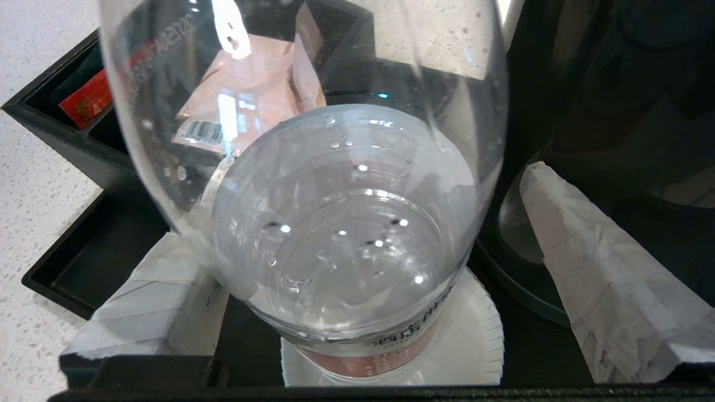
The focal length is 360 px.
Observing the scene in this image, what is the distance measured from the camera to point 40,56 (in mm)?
297
